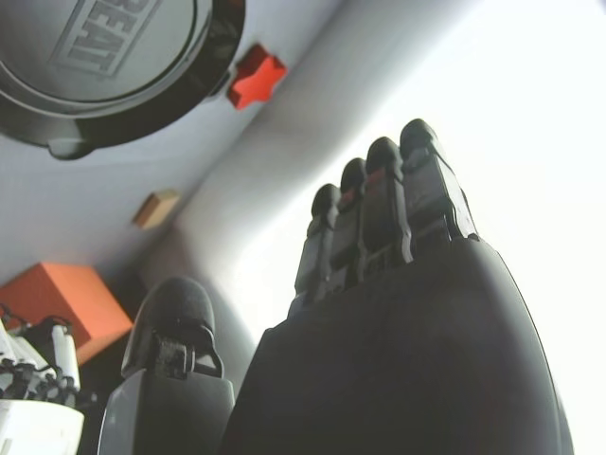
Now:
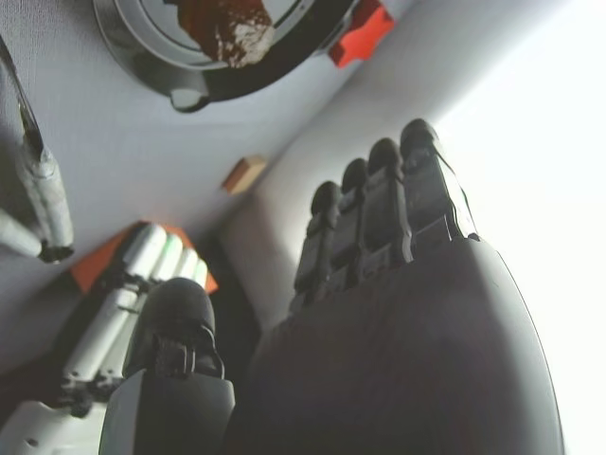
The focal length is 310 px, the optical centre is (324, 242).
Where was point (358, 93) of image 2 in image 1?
[266, 130]
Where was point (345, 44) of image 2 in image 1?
[239, 89]
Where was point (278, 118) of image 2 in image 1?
[185, 154]
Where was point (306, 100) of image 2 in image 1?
[213, 137]
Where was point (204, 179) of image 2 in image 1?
[110, 217]
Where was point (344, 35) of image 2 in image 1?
[235, 83]
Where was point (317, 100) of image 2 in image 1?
[226, 137]
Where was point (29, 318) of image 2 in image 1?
out of view
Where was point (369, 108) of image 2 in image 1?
[278, 144]
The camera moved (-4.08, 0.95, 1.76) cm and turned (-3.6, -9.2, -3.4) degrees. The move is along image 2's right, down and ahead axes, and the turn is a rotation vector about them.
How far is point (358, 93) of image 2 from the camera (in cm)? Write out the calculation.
In image 1: (266, 130)
Lens distortion: small
Corrected for the turn = (266, 130) rotated by (3.6, 9.2, 3.4) degrees = (323, 108)
Parallax in x = 323 - 358 = -35 px
Pixels from centre = 323 - 324 = -1 px
Depth = (focal length · move right - pixels from centre · move ahead) / parallax = (310 · (-4.08) - (-1) · 1.76) / (-35) = (-1264.8 - (-1.76)) / (-35) = -1263.04 / (-35) = 36.1 cm
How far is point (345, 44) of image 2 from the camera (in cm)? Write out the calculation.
In image 1: (239, 89)
Lens distortion: small
Corrected for the turn = (239, 89) rotated by (3.6, 9.2, 3.4) degrees = (298, 65)
Parallax in x = 298 - 345 = -47 px
Pixels from centre = 298 - 324 = -26 px
Depth = (focal length · move right - pixels from centre · move ahead) / parallax = (310 · (-4.08) - (-26) · 1.76) / (-47) = (-1264.8 - (-45.76)) / (-47) = -1219.04 / (-47) = 25.9 cm
